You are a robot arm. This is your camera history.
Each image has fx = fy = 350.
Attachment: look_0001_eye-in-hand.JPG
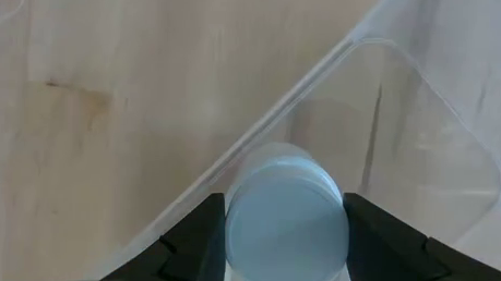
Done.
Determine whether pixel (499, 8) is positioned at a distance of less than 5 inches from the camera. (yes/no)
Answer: no
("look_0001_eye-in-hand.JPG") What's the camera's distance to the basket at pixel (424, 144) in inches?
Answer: 7.2
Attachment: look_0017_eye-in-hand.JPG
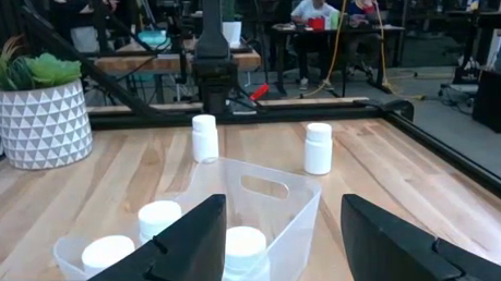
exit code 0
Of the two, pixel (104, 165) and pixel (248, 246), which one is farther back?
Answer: pixel (104, 165)
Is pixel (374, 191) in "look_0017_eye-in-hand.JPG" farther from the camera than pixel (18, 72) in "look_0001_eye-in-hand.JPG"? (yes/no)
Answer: yes
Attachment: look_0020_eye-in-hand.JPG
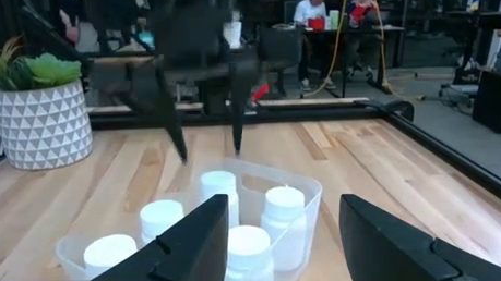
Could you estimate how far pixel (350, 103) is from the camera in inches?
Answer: 32.8
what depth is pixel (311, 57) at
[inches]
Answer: 152.1
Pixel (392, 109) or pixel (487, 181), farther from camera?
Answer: pixel (392, 109)
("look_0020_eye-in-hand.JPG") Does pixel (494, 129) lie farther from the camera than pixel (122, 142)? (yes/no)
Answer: yes
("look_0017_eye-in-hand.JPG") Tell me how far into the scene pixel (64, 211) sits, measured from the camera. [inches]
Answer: 17.4
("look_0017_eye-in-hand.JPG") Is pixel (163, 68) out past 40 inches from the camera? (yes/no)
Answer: yes
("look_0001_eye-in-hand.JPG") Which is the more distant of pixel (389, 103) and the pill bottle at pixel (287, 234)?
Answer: pixel (389, 103)
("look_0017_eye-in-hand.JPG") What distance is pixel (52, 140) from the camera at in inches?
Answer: 21.6
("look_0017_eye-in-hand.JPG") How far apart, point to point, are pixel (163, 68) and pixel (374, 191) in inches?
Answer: 53.3
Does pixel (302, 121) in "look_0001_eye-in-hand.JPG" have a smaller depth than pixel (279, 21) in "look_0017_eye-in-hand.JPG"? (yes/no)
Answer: yes
